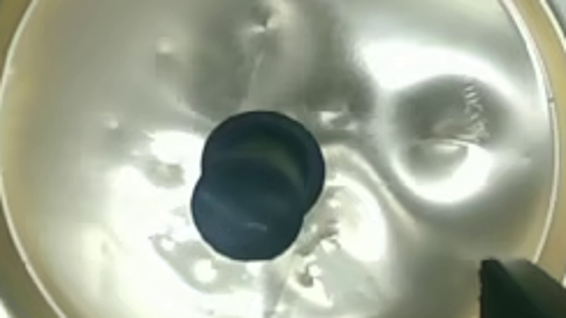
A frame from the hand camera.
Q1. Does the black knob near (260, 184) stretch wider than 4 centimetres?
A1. no

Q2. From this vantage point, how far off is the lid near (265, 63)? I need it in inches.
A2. 8.1 inches

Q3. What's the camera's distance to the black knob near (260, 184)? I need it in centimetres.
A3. 18.1 centimetres

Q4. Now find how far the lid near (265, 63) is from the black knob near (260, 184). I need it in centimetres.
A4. 3.3 centimetres

